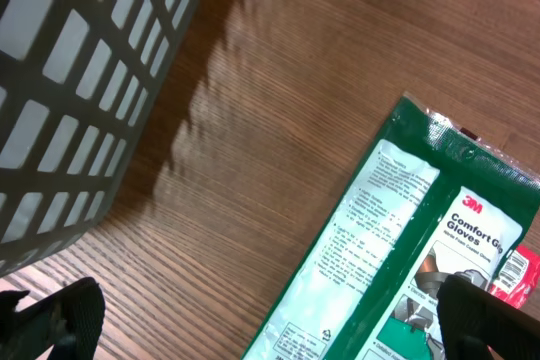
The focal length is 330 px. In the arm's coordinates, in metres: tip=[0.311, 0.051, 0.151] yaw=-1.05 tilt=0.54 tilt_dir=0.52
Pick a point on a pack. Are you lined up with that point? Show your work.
Pack: at (430, 218)
Going straight down, the gripper lands at: (271, 241)
Error right in the image ≈ 0.120 m
Error up in the image ≈ 0.020 m
Image right, in the arm's axes = (cos(yaw), sin(yaw)) = (cos(-1.05), sin(-1.05)) = (0.498, -0.867)
Image up, in the arm's axes = (-sin(yaw), cos(yaw)) = (0.867, 0.498)
Move = error right × image right + error up × image up = 0.120 × (0.498, -0.867) + 0.020 × (0.867, 0.498) = (0.077, -0.094) m
Goal = tip + move = (0.311, 0.051) + (0.077, -0.094) = (0.388, -0.043) m
Distance to move = √(0.077² + (-0.094)²) = 0.122 m
Lined up (within 0.02 m)? 0.122 ≥ 0.02, so no
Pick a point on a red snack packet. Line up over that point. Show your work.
Red snack packet: at (515, 284)
Going straight down, the gripper lands at: (271, 241)
Error right in the image ≈ 0.190 m
Error up in the image ≈ -0.031 m
Image right, in the arm's axes = (cos(yaw), sin(yaw)) = (cos(-1.05), sin(-1.05)) = (0.498, -0.867)
Image up, in the arm's axes = (-sin(yaw), cos(yaw)) = (0.867, 0.498)
Move = error right × image right + error up × image up = 0.190 × (0.498, -0.867) + (-0.031) × (0.867, 0.498) = (0.068, -0.180) m
Goal = tip + move = (0.311, 0.051) + (0.068, -0.180) = (0.379, -0.129) m
Distance to move = √(0.068² + (-0.180)²) = 0.192 m
Lined up to begin with (within 0.02 m)? 0.192 ≥ 0.02, so no
